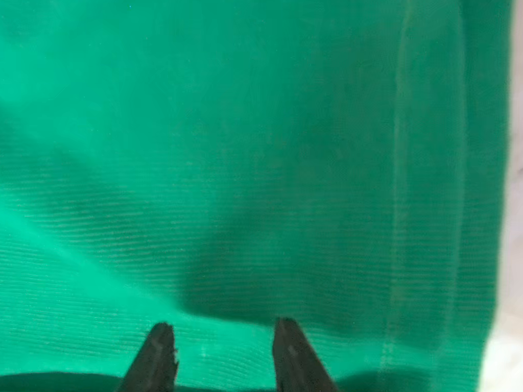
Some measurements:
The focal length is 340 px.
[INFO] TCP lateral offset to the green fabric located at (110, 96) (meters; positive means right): -0.03
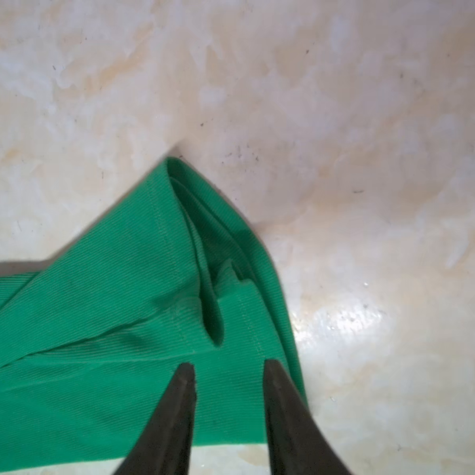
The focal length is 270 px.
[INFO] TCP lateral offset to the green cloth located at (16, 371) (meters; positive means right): -0.15
